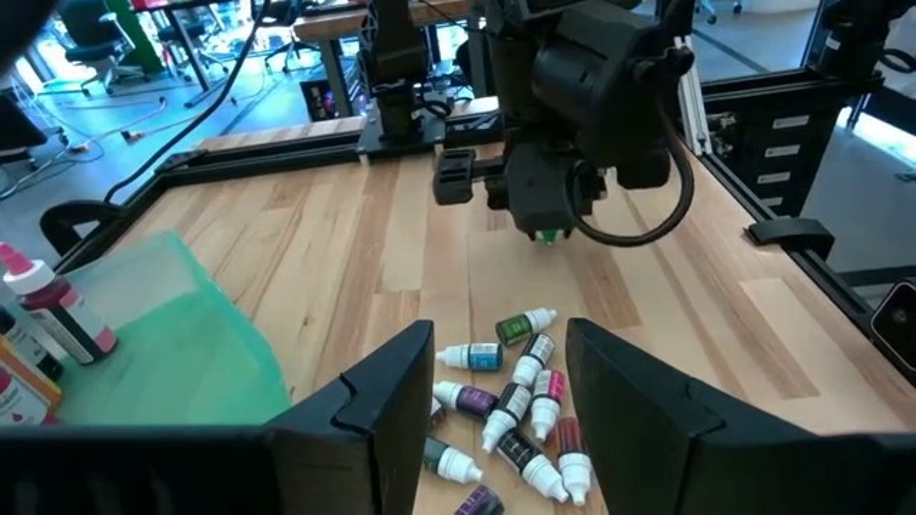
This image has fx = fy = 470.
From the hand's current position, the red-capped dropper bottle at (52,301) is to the left.
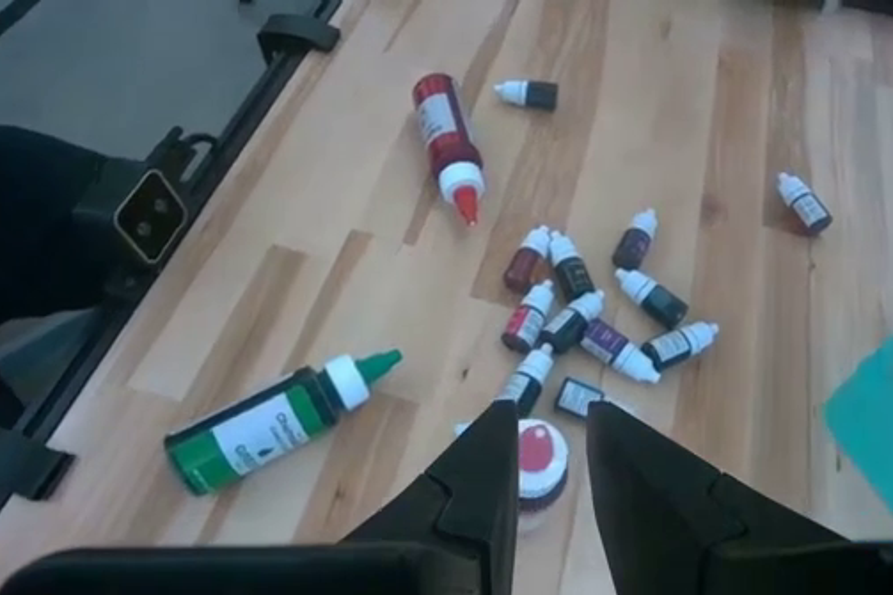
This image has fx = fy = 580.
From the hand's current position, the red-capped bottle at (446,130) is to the left.
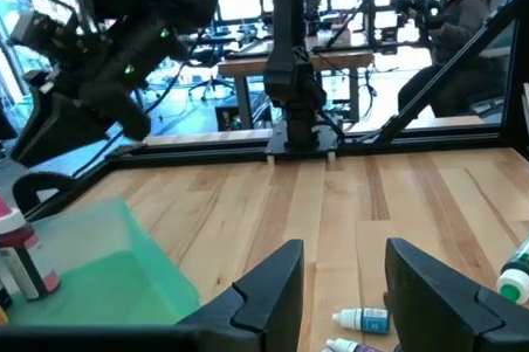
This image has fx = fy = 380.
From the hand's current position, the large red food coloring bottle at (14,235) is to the left.
